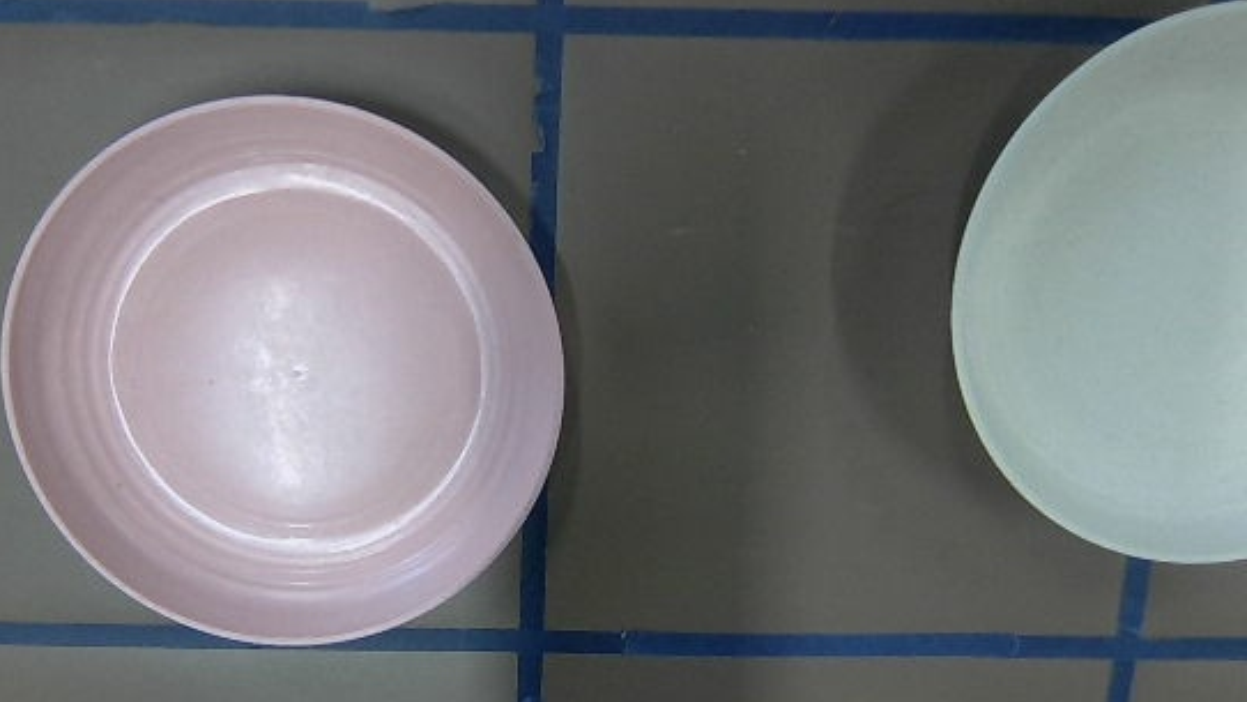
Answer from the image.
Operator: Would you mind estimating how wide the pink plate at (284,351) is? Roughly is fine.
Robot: About 20 centimeters.
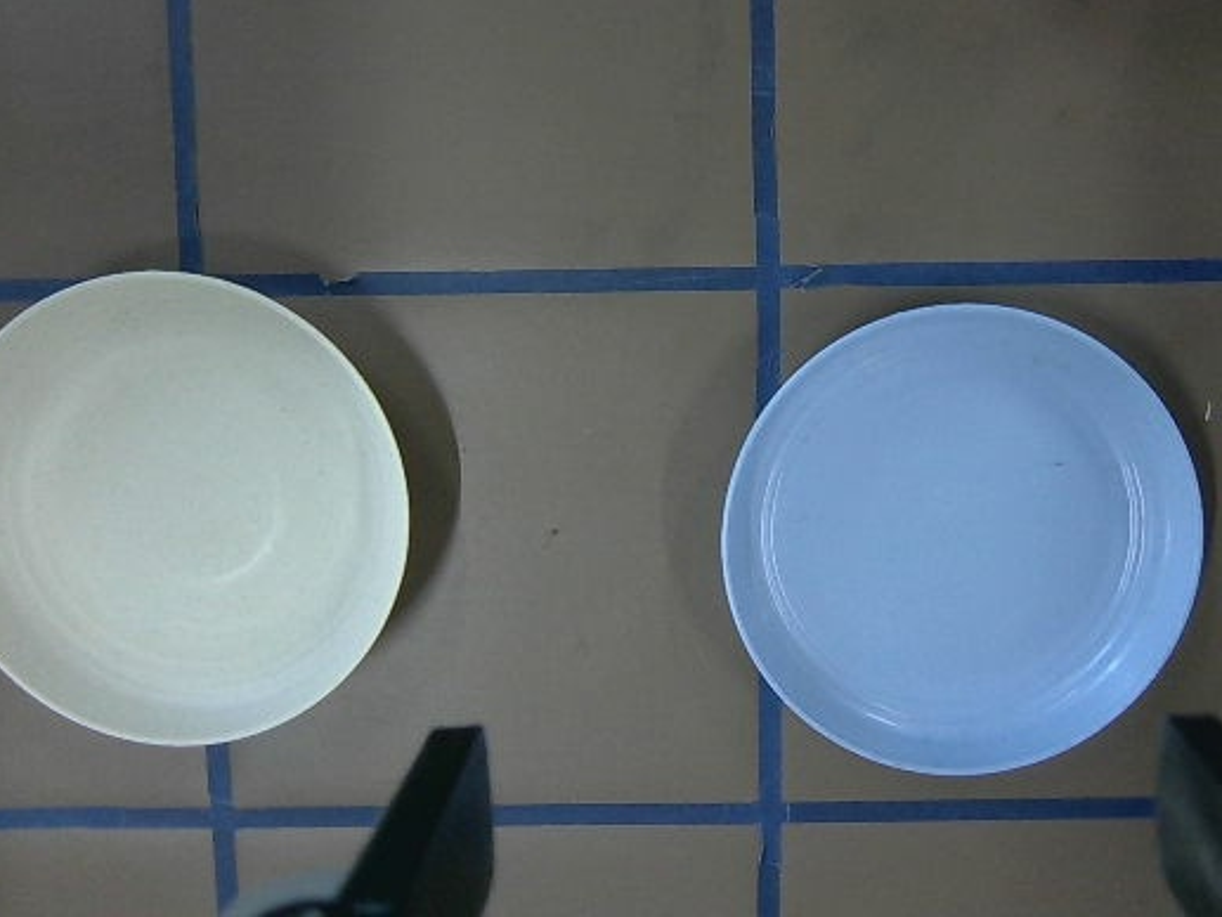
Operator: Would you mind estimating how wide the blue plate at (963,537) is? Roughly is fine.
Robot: About 20 centimeters.
